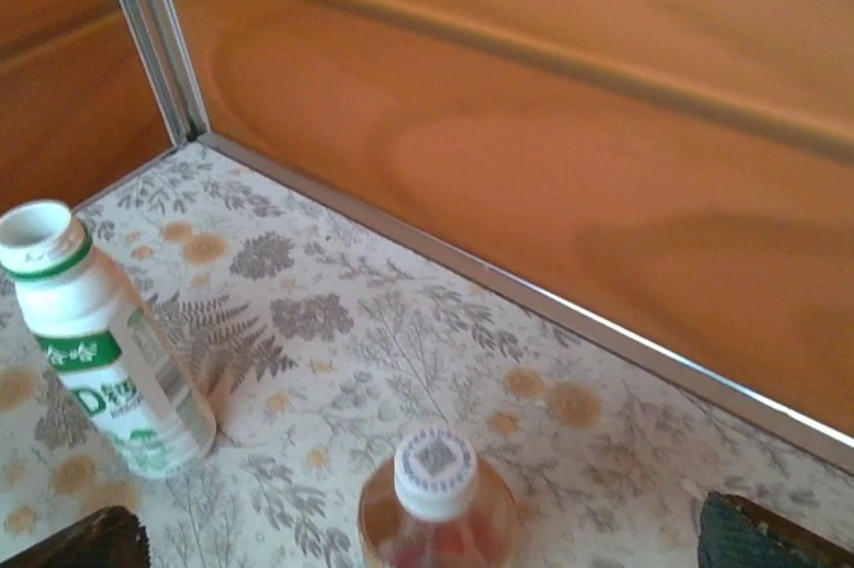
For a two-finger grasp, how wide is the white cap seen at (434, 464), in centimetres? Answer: 2.8 centimetres
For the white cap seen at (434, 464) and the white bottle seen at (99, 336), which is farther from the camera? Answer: the white bottle
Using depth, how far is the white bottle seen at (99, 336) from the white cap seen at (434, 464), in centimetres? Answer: 19.2 centimetres
